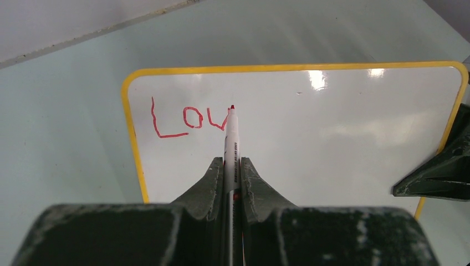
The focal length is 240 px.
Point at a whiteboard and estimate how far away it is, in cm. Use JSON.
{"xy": [345, 123], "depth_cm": 25.8}
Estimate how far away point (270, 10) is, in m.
0.560
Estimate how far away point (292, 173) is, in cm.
27.7
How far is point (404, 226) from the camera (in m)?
0.033
